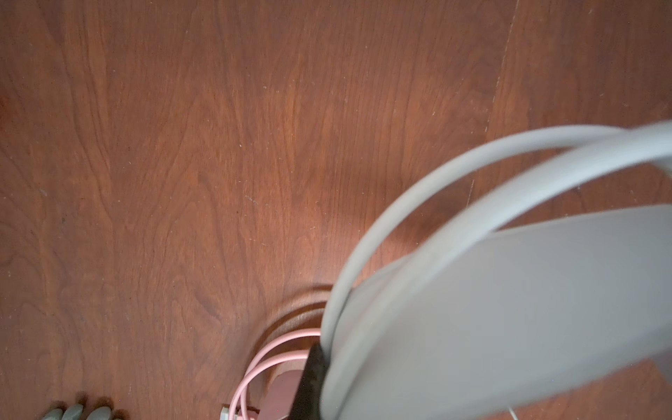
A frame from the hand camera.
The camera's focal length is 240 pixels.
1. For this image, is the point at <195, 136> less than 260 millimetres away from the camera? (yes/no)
yes
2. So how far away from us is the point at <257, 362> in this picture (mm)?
approx. 233 millimetres
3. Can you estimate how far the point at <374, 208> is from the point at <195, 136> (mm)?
approx. 170 millimetres
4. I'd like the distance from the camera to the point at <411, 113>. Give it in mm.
approx. 210 millimetres
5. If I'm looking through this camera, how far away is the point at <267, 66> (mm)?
approx. 198 millimetres
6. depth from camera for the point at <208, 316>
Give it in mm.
approx. 237 millimetres
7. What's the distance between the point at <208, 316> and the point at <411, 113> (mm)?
approx. 266 millimetres
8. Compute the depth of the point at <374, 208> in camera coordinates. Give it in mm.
approx. 224 millimetres
